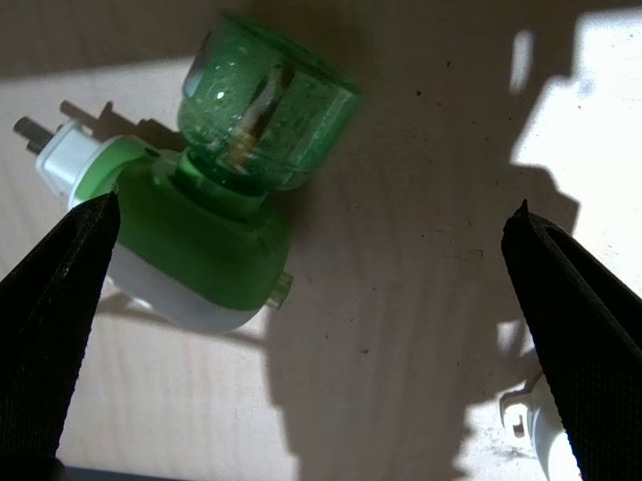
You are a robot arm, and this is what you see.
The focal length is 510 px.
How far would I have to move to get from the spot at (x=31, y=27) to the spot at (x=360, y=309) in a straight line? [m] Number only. 0.15
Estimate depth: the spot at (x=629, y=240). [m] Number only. 0.16
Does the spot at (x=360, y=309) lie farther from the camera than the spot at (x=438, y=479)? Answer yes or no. No
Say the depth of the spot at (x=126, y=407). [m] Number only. 0.23
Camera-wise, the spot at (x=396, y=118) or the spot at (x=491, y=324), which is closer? spot at (x=396, y=118)
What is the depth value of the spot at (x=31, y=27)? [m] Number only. 0.17
